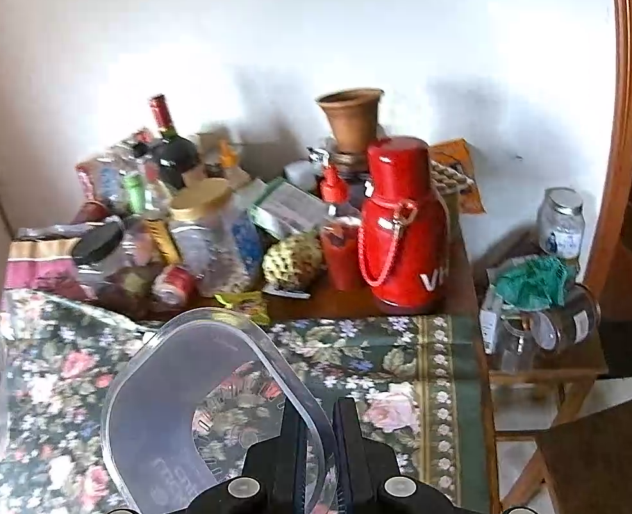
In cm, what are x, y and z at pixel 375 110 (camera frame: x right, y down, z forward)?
(7.0, -17.6, 44.4)

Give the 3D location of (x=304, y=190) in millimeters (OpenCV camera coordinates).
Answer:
(-18, -107, 630)

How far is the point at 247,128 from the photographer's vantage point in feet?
2.272

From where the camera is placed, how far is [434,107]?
62.4 centimetres

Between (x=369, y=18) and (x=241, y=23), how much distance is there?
0.687 ft

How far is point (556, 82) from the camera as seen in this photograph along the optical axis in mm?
543

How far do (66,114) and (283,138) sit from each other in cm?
49.5

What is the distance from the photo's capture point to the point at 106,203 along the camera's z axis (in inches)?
30.07

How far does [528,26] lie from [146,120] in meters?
0.712

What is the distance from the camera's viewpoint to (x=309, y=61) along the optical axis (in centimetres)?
61.1

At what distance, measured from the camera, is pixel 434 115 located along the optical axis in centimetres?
63.2

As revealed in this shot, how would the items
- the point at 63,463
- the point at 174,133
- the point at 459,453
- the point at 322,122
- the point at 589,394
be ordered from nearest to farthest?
the point at 459,453
the point at 63,463
the point at 174,133
the point at 322,122
the point at 589,394

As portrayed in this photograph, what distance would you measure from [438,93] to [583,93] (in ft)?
0.894

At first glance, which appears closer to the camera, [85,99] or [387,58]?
[387,58]

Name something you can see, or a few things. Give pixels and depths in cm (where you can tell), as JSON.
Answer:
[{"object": "clear plastic cup", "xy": [190, 402]}, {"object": "red thermos", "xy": [404, 229], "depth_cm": 37.9}, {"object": "low stool", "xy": [613, 486], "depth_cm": 40.0}, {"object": "wine bottle", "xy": [170, 140], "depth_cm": 55.4}, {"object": "clay vase", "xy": [350, 120], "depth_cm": 44.7}]

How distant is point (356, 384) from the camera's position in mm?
376

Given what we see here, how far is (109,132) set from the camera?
28.40 inches

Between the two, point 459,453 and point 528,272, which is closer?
point 459,453
